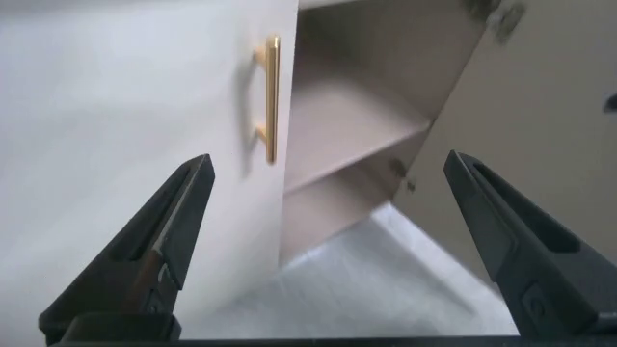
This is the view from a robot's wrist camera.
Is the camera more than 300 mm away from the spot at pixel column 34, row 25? No
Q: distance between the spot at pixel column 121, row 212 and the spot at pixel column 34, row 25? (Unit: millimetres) 182
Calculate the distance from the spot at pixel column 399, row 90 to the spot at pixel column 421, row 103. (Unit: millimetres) 63
